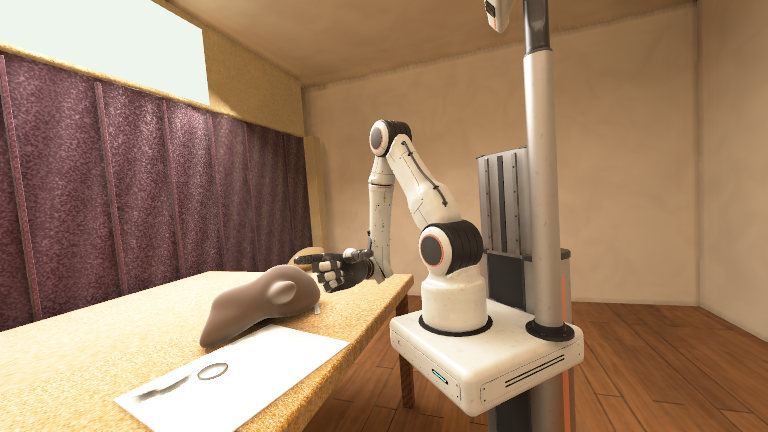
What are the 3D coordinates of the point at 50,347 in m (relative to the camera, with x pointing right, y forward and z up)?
(-1.144, 1.011, -0.451)

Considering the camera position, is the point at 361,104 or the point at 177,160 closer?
the point at 177,160

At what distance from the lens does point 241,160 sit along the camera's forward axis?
2599 mm

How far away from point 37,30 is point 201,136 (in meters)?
0.919

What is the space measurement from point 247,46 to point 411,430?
3170mm

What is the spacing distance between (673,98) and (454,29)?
2001 millimetres

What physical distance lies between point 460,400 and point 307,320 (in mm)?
711

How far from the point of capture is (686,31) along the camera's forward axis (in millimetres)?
2505

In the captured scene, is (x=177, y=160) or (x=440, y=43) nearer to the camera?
(x=177, y=160)

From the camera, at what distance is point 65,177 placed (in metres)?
1.500

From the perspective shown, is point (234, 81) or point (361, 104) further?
point (361, 104)

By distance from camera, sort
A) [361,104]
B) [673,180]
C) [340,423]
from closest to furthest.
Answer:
[340,423]
[673,180]
[361,104]

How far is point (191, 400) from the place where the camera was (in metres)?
0.660

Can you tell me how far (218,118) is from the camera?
2393mm

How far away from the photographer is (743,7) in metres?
2.044

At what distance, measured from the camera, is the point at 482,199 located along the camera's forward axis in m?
0.824

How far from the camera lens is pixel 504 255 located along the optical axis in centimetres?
76.5

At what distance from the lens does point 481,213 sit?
83.4cm

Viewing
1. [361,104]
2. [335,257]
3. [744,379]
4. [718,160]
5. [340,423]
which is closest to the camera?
[335,257]

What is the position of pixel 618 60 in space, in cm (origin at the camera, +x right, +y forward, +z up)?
(212.6, 267.1, 141.0)

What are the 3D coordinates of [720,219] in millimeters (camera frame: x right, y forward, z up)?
(2676, 2343, -28)

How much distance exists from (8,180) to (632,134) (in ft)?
13.821

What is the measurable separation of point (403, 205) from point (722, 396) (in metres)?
2.662
